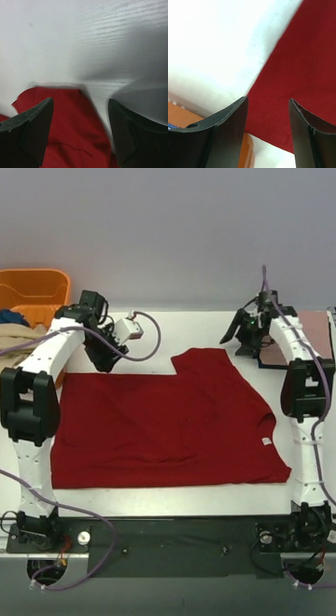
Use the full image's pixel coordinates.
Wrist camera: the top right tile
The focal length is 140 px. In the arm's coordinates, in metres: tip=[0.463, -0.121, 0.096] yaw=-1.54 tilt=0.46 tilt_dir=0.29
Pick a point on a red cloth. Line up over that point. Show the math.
Red cloth: at (329, 59)
Spot straight below the gripper: (276, 74)
Offset right in the image ~ 0.078 m
Offset up in the image ~ 0.028 m
Image right, in the arm's axes = (cos(yaw), sin(yaw)) = (cos(-1.54), sin(-1.54)) = (0.031, -1.000)
Image up, in the arm's axes = (-sin(yaw), cos(yaw)) = (1.000, 0.031)
Move = offset right * image right + offset up * image up = 0.078 * (0.031, -1.000) + 0.028 * (1.000, 0.031) = (0.030, -0.077) m
Goal = tip + move = (0.463, -0.121) + (0.030, -0.077) = (0.493, -0.198) m
Length of the move = sqrt(0.030**2 + (-0.077)**2) = 0.083 m
Lined up already (within 0.02 m)? 0.083 >= 0.02, so no
